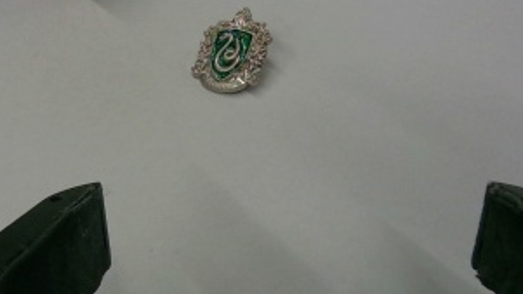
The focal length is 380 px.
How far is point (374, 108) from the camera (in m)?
0.150
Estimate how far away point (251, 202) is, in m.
0.134
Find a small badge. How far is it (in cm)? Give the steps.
Location: (233, 49)
Endpoints: (219, 91), (248, 9)
Span in the image = √((248 - 219)² + (91 - 9)²) = 87 px
Physical span ≈ 3.9 cm
Depth = focal length · physical span / span in the image = 380 · 3.9 / 87 = 17.0 cm
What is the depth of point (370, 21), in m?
0.178
